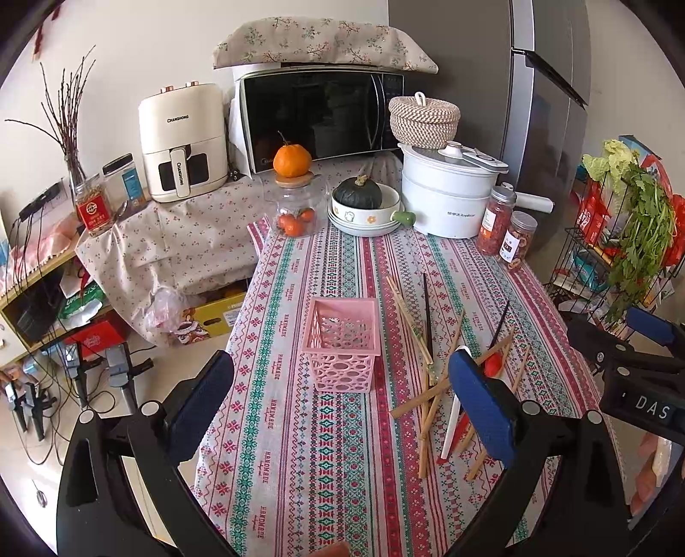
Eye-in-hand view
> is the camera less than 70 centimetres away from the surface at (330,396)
Yes
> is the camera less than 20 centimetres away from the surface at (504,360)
No
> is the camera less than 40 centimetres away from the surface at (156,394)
No
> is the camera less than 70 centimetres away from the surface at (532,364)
Yes
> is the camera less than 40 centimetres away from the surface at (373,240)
No
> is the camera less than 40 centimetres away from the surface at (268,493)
Yes
